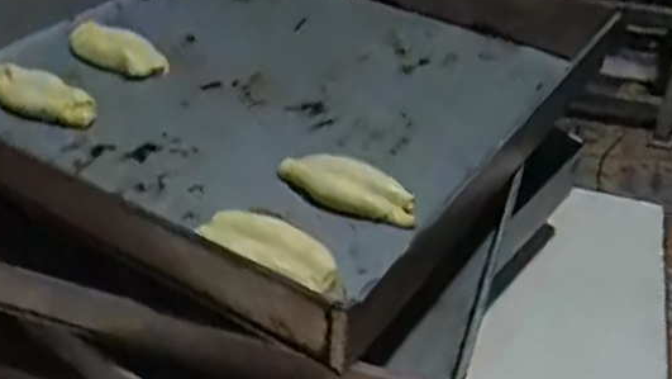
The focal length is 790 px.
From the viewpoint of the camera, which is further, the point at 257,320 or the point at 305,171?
the point at 305,171

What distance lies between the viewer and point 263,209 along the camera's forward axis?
0.552 metres

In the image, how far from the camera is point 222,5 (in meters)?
0.835

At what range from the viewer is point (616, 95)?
2.411m

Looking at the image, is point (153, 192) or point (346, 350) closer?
point (346, 350)

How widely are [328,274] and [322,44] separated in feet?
1.065

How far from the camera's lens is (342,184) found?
552mm

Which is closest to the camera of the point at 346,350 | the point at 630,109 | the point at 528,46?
the point at 346,350

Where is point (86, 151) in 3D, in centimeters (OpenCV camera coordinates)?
(-19.0, -2.9, 60.8)

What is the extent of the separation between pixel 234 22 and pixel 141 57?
13.2cm

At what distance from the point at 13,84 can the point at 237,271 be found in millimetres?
322

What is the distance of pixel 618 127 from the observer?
2.487 metres

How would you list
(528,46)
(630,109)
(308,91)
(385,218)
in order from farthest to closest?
(630,109)
(528,46)
(308,91)
(385,218)

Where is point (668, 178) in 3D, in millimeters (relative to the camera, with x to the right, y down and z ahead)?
(1097, -37, 2599)

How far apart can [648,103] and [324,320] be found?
2.276 meters

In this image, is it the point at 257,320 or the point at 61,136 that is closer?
the point at 257,320

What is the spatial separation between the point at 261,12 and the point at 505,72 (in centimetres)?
25.5

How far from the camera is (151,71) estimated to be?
0.697 m

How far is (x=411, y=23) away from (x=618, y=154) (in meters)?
2.011

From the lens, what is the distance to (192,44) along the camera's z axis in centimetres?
75.5

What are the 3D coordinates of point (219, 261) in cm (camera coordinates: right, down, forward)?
(-6.4, 3.9, 43.6)

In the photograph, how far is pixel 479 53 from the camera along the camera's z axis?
0.788m

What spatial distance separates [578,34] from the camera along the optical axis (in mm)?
717
